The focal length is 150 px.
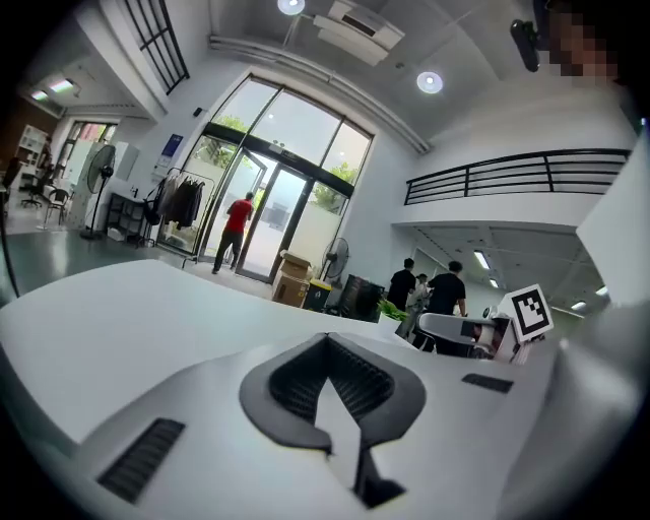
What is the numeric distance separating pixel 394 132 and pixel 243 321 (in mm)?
4754

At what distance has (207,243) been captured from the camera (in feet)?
8.211

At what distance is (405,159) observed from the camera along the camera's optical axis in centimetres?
334.8

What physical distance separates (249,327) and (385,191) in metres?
3.758

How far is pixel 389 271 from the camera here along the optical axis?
3.619m

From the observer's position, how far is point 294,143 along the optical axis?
107.27 inches

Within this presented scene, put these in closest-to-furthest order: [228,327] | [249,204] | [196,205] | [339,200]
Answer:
1. [228,327]
2. [196,205]
3. [249,204]
4. [339,200]

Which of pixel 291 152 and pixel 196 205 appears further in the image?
pixel 291 152

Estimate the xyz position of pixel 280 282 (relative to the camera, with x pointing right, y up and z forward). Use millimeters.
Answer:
(-675, -359, 2277)

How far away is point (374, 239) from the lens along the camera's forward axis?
3335 millimetres

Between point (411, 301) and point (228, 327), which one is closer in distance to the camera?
point (228, 327)

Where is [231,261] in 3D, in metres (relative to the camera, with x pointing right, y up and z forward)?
(-1.863, -0.042, 2.769)

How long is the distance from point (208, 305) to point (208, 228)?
2861 mm

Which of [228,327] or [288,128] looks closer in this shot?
[228,327]

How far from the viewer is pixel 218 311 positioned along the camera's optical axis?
373 millimetres

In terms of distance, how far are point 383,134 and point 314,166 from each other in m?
2.043

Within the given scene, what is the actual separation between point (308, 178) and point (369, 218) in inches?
61.39

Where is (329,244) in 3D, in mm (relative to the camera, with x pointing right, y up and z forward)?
(99, 331, 3315)

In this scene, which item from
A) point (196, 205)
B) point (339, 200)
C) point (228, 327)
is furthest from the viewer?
point (339, 200)

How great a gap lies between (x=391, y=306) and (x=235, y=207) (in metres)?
2.771

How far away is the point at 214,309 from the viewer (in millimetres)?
369

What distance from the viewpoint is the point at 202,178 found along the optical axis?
84.38 inches

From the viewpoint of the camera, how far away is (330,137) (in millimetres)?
2955
